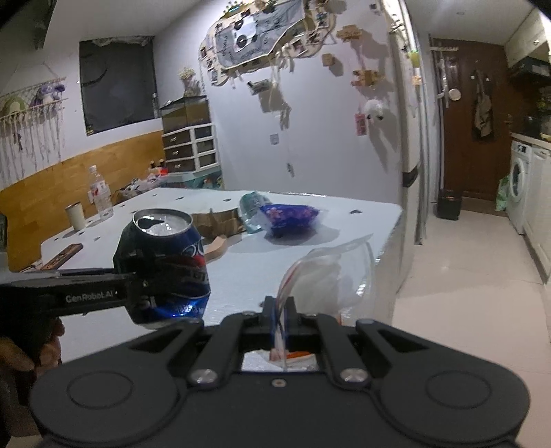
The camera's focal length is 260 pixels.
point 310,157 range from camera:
49.1 in
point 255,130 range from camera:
53.6 in
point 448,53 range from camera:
72.1 in
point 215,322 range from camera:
12.0 in
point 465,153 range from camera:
88.5 in
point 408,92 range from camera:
36.6 in
